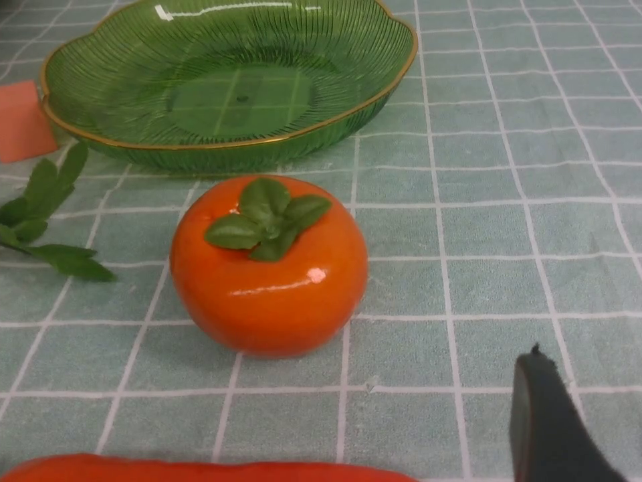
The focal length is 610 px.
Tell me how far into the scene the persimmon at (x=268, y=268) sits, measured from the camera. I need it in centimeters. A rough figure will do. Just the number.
24
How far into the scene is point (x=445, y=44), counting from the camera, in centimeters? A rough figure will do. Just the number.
50
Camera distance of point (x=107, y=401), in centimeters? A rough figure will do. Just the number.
27
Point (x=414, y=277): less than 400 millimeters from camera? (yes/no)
yes
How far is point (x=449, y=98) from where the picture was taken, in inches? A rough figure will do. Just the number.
17
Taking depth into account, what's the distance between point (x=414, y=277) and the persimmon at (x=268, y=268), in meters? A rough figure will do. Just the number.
0.09
